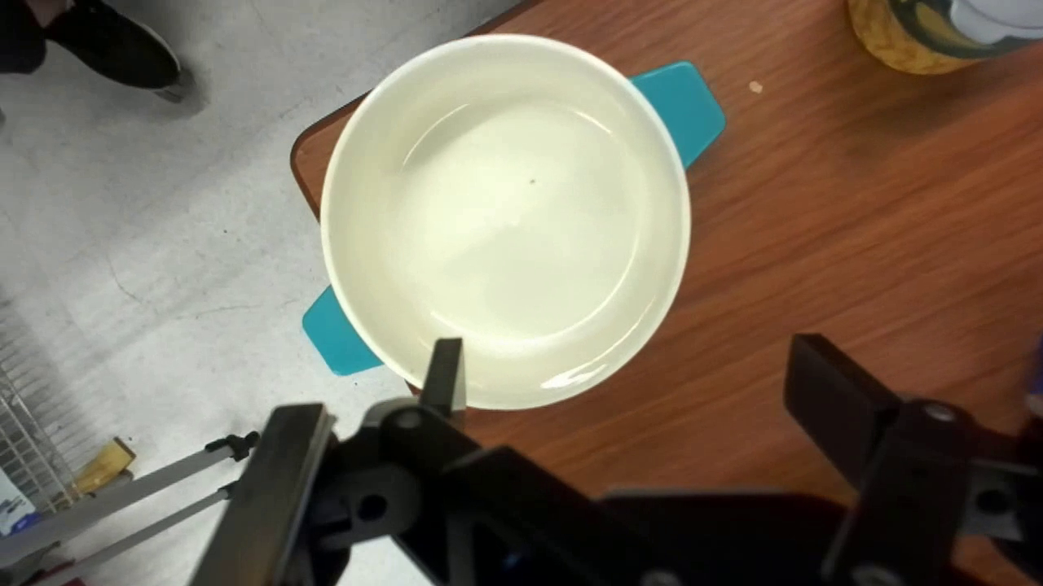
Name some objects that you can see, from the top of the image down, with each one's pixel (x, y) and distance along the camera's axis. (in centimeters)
yellow jar: [916, 37], 20.5 cm
black shoe: [118, 48], 85.0 cm
blue object: [693, 119], 19.9 cm
white pot: [519, 198], 26.1 cm
yellow block: [115, 456], 107.9 cm
metal wire basket: [28, 457], 106.3 cm

